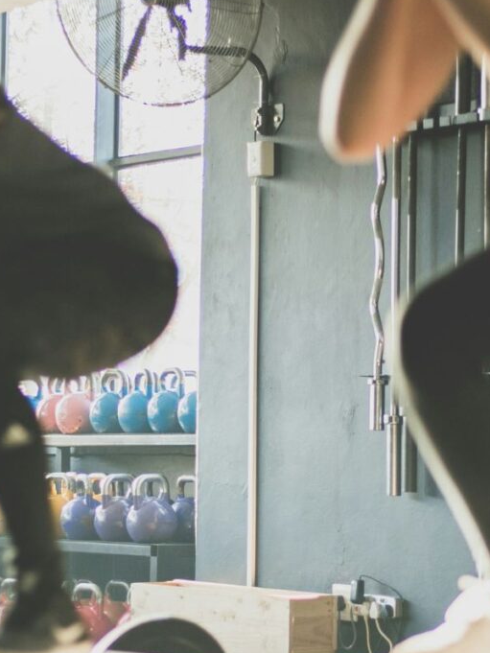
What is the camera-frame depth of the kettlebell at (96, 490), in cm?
689.1
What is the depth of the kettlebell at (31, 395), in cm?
755.9
